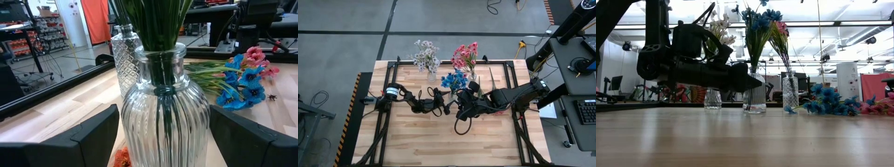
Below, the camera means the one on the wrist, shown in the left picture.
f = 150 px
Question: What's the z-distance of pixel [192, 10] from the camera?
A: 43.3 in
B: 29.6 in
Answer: B

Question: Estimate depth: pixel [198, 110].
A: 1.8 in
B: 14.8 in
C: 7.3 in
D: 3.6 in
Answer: D

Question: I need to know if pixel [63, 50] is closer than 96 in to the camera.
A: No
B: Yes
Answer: A

